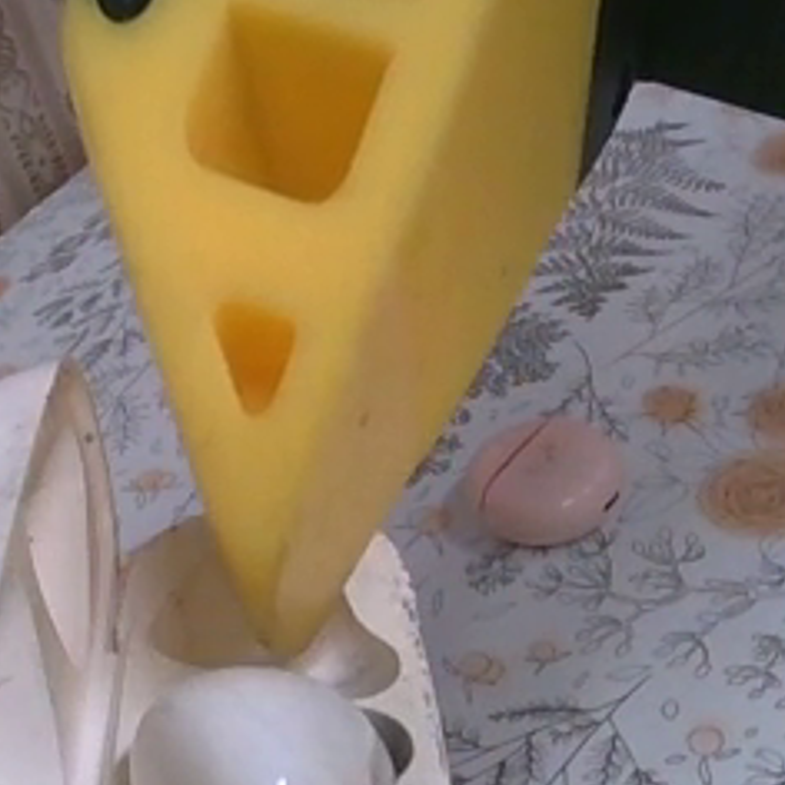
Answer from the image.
Is the claim 'the earbud @ [261, 770] is not on the left side of the photo' correct?
a: yes b: no
Answer: b
Say someone nudges the earbud @ [261, 770] straight toward the middle of the picture. Would it slide right or left?
a: right b: left
Answer: a
